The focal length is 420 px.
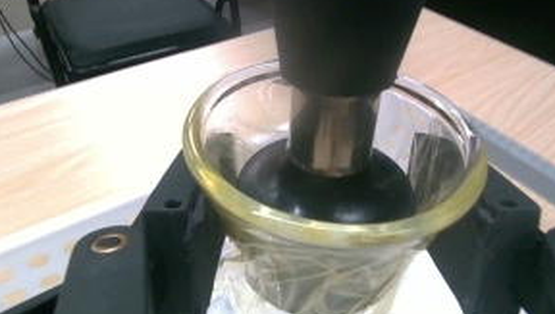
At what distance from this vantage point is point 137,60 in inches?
35.93

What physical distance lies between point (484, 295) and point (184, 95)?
0.334 meters

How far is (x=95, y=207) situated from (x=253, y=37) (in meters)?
0.326

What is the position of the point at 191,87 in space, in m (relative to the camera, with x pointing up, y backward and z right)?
(0.065, -0.386, -0.079)

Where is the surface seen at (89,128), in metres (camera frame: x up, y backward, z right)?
(0.024, -0.337, -0.152)

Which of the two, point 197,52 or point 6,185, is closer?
point 6,185

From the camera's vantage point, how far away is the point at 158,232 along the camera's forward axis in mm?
73

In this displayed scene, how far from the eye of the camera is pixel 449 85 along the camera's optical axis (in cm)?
40.3

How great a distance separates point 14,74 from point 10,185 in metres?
1.467

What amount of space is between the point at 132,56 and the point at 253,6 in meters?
1.017

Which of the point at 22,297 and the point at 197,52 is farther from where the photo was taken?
the point at 197,52

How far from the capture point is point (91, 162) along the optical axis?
309 millimetres

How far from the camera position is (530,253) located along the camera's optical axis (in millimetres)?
72

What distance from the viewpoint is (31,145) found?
319 mm

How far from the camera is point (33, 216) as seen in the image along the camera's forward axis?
0.269 metres

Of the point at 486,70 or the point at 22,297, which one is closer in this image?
the point at 22,297

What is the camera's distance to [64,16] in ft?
3.122

